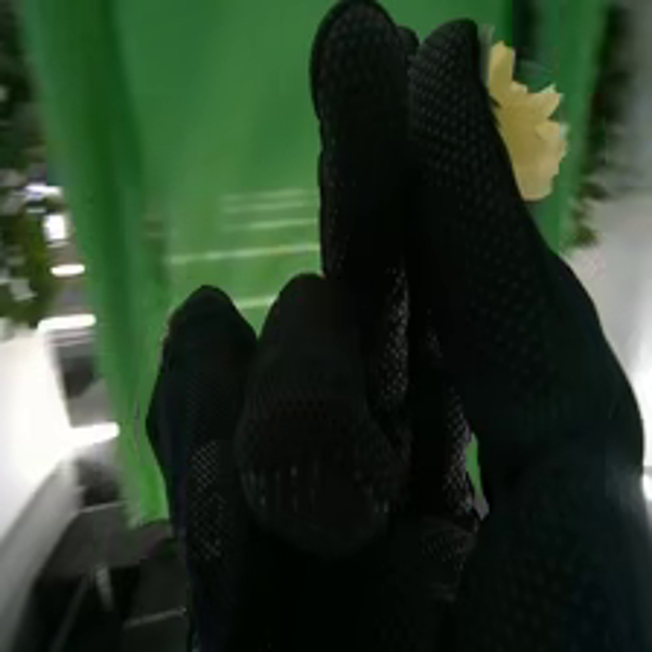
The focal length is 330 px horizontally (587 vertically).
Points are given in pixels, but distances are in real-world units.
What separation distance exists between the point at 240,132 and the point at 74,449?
3147mm

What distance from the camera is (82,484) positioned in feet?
10.73

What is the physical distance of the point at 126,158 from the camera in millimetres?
1166

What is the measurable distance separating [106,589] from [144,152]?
2546 mm

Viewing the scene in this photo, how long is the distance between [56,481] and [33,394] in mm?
498

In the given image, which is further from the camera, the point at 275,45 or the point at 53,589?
the point at 53,589

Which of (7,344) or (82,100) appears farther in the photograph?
(7,344)

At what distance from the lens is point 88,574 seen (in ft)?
8.98

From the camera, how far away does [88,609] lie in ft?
8.71

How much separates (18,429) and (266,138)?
2736 millimetres

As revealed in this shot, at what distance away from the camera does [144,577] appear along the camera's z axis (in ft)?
9.08

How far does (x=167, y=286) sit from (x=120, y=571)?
2.32m

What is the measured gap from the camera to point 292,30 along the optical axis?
108.6 cm

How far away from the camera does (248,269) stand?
4.170 feet

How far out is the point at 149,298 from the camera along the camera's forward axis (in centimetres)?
124.3

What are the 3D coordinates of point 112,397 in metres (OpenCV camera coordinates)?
(-0.883, 0.168, 1.327)

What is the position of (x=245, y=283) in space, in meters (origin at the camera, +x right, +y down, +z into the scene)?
(-0.324, -0.088, 1.281)

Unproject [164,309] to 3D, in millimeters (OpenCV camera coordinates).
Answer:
(-631, -30, 1256)

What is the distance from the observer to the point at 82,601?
2681mm

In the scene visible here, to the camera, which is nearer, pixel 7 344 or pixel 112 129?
pixel 112 129

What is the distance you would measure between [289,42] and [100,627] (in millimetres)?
2948
